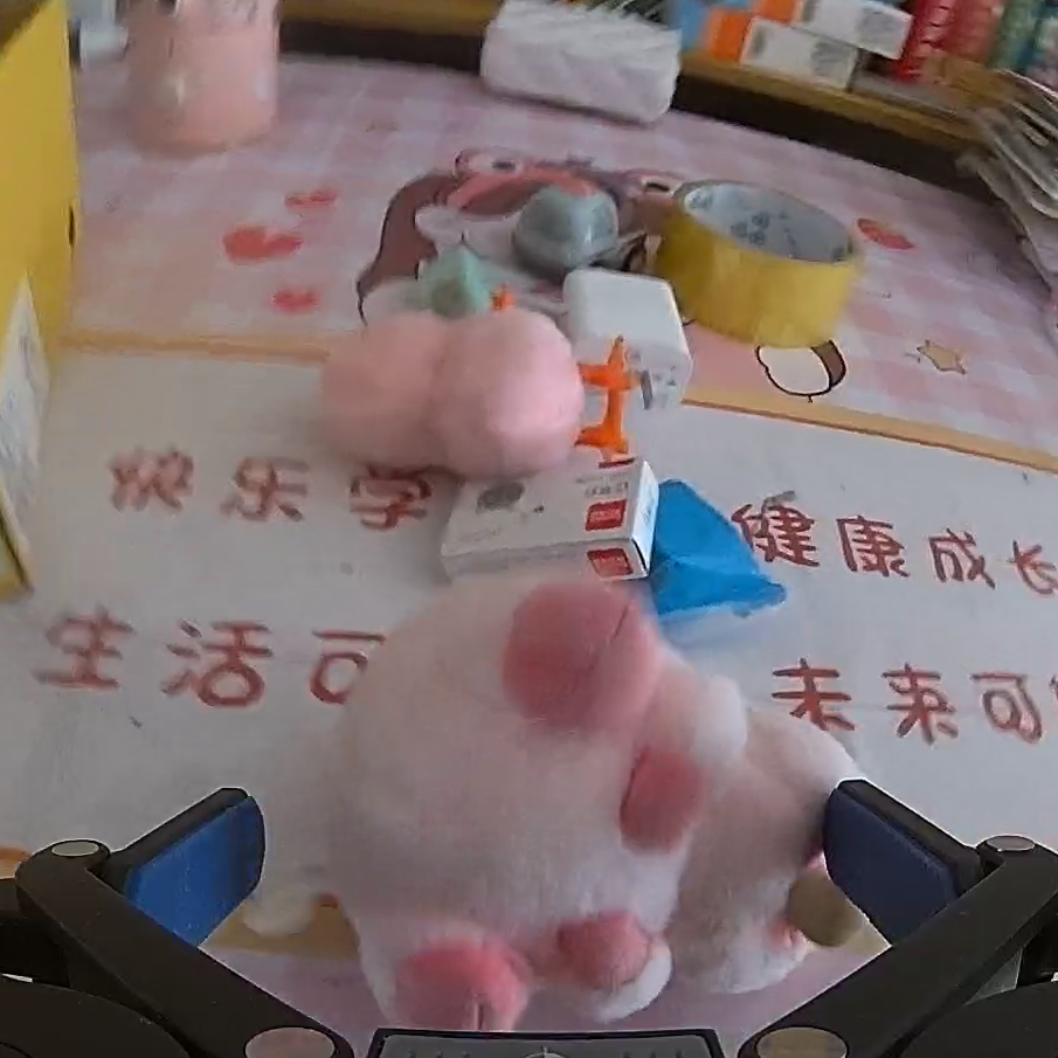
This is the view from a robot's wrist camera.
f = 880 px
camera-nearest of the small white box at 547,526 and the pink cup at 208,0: small white box
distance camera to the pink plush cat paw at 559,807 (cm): 11.6
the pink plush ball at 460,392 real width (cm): 4.5
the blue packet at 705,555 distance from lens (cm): 22.8
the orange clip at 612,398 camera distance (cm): 24.6
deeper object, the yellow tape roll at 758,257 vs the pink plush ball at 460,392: yellow tape roll
